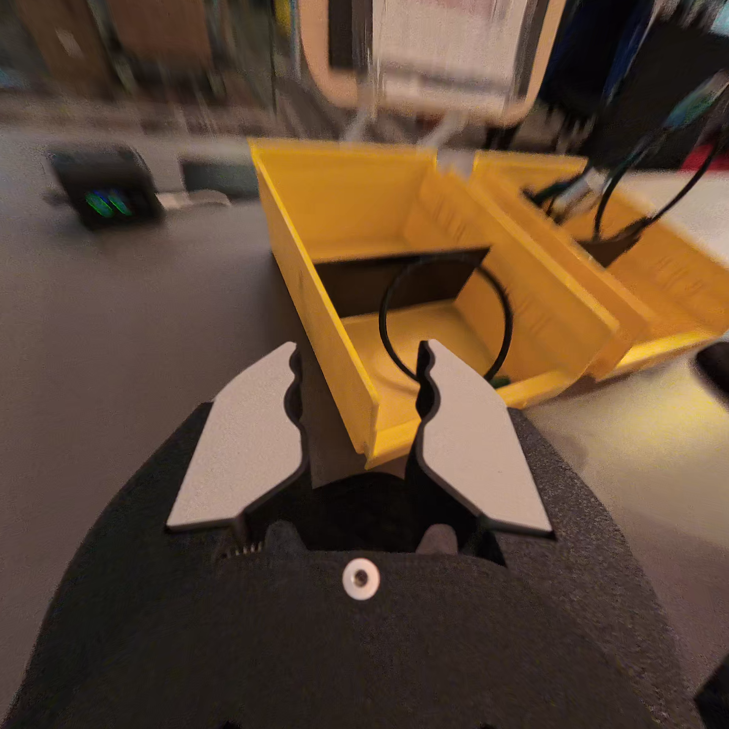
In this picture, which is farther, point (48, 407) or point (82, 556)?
point (48, 407)

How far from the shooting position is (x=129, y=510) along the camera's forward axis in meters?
0.063

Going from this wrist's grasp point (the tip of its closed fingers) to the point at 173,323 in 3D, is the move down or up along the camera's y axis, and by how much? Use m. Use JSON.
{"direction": "up", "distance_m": 0.029}

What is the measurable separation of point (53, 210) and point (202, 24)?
9.230 ft

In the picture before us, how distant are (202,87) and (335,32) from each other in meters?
3.137

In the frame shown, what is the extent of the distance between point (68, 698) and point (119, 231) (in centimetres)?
41.0

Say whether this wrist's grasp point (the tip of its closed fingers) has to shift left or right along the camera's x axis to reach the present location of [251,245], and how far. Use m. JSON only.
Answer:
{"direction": "left", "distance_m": 0.131}

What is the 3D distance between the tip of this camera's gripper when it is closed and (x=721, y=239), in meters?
1.149

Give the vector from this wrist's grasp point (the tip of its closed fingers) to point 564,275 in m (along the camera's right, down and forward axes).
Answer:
(0.169, -0.066, 0.113)

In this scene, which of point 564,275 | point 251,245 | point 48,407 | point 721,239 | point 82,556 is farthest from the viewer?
point 721,239

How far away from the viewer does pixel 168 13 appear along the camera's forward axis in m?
1.946

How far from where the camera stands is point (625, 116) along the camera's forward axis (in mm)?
1129

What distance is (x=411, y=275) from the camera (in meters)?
0.301

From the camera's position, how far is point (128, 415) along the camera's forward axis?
0.735 feet

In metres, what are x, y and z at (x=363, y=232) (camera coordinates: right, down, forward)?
(-0.001, -0.172, 0.396)

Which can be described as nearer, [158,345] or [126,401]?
[126,401]

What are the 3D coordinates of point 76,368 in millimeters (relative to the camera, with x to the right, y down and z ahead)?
(-222, 3, 236)

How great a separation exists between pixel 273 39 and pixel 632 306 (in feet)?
16.772

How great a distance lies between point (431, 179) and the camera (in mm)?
364

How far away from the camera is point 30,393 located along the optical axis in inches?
8.63

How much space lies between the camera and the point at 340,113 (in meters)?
2.679

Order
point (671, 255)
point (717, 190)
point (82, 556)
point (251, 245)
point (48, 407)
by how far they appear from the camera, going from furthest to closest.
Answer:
point (717, 190) → point (671, 255) → point (251, 245) → point (48, 407) → point (82, 556)

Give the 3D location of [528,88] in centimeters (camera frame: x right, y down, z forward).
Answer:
(22.4, -37.6, 41.7)

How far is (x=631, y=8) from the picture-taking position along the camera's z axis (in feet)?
6.903

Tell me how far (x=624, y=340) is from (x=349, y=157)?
0.322m

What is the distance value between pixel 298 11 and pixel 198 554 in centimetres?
43.6

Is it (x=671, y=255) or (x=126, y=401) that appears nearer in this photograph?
(x=126, y=401)
